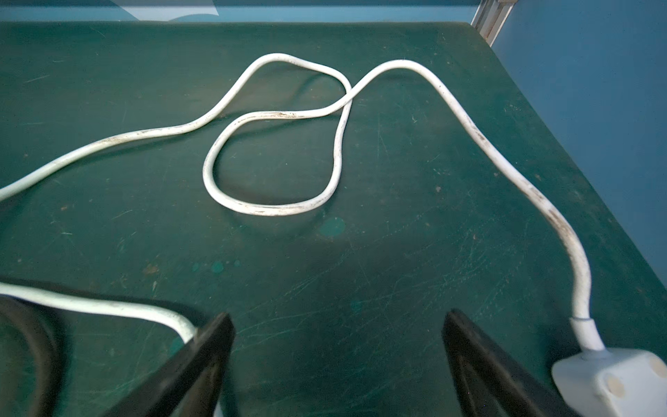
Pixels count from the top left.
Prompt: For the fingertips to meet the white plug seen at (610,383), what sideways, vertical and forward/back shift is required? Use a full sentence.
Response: Seen from the gripper's frame, the fingertips reach the white plug seen at (610,383) by moving 140mm right, 46mm down and 6mm forward.

